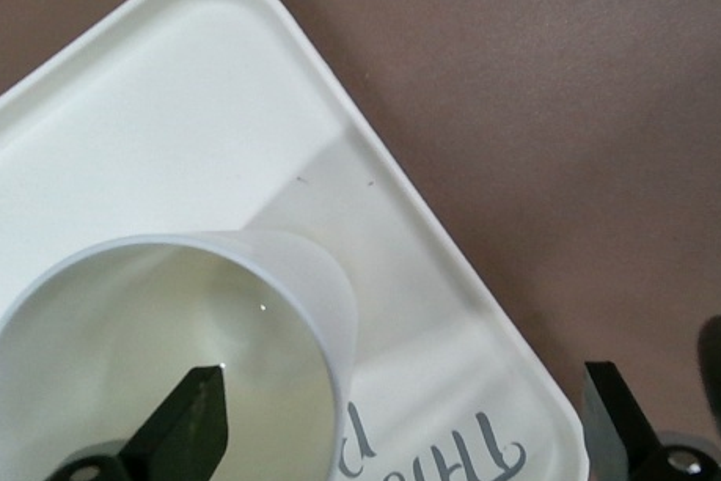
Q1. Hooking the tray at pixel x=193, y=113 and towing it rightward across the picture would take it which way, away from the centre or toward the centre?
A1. Toward the centre.

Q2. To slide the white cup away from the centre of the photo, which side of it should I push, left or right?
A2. Right.

